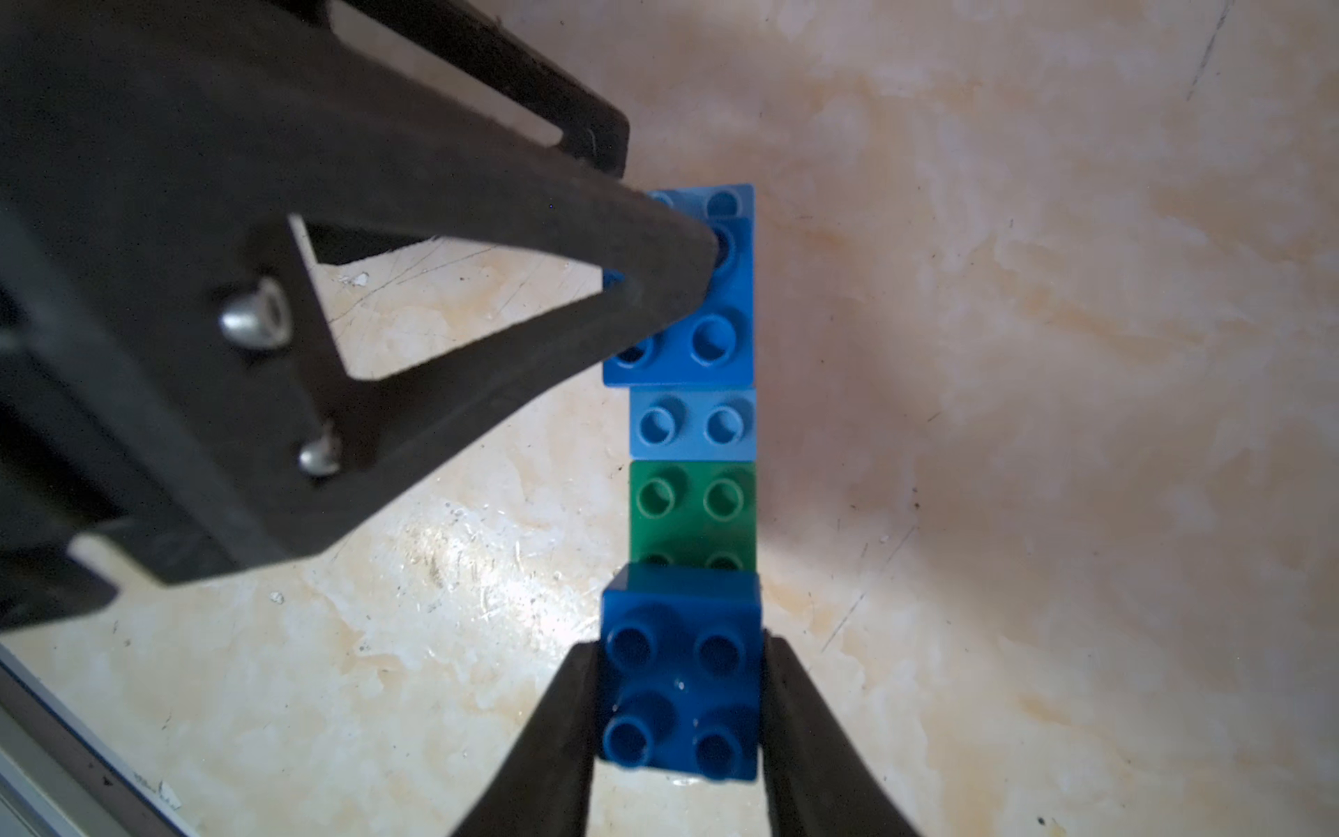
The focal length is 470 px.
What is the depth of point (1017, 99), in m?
0.18
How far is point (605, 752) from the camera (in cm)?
8.2
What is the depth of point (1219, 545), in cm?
16.4
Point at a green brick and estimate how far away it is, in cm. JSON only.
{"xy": [694, 501], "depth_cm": 10.6}
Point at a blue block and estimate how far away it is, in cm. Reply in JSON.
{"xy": [681, 617], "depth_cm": 8.8}
